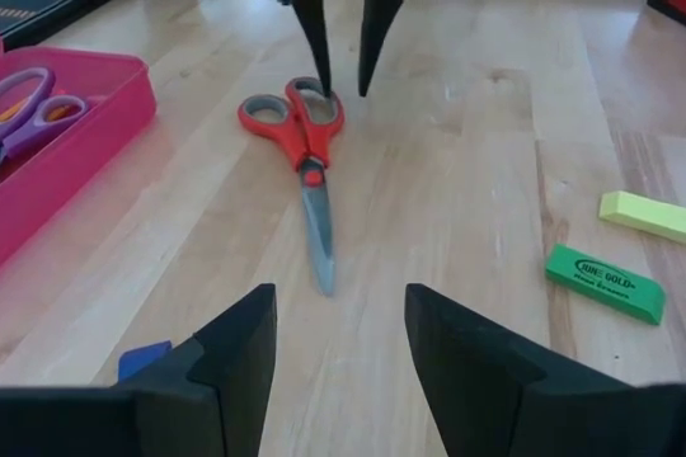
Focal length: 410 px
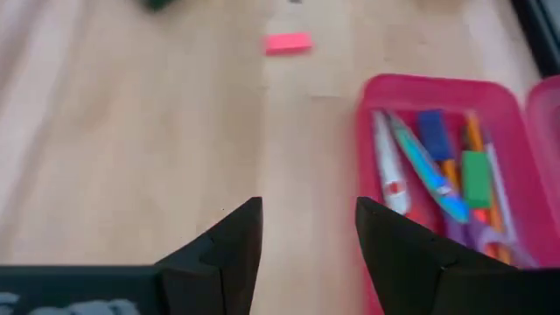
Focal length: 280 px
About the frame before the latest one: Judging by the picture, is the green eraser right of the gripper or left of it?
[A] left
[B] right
[B]
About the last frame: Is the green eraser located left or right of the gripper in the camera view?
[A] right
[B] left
[A]
